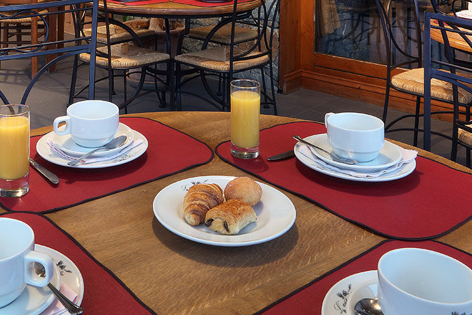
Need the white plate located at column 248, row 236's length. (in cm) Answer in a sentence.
The longest visible dimension of the white plate located at column 248, row 236 is 17.7 centimetres.
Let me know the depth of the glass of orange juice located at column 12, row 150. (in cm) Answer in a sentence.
The camera is separated from the glass of orange juice located at column 12, row 150 by 105.6 centimetres.
